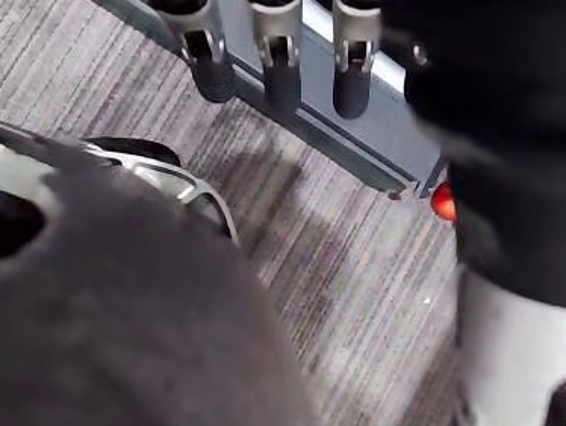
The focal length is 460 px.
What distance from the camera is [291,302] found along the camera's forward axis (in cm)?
62.4

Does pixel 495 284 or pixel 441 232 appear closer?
pixel 495 284

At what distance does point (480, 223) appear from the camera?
7.4cm

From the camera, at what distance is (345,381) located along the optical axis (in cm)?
64.1

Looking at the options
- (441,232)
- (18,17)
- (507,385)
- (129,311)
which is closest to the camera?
(507,385)

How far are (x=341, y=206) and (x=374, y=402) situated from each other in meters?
0.29

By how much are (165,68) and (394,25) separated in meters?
0.57

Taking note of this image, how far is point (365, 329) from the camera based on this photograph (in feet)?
2.11

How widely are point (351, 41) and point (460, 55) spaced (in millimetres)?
91

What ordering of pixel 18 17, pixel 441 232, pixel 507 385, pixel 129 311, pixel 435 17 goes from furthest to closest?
pixel 441 232 → pixel 18 17 → pixel 129 311 → pixel 507 385 → pixel 435 17

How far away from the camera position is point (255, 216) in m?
0.61

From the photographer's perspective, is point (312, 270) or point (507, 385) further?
point (312, 270)

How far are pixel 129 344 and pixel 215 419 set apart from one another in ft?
0.08

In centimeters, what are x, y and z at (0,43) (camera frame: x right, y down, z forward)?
(-31.5, -19.1, 56.0)

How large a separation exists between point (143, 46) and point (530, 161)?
1.949 feet

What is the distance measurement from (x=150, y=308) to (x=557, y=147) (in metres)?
0.09

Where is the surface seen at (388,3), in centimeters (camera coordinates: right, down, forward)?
(1.5, -3.0, 6.6)

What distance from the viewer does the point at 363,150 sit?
1.550 ft

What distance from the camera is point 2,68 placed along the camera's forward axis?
1.840 ft

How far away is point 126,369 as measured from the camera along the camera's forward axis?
97 mm

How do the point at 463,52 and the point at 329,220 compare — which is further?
the point at 329,220

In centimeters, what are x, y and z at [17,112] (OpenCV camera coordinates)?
(-30.0, -11.4, 56.4)

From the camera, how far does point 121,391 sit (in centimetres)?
9.3
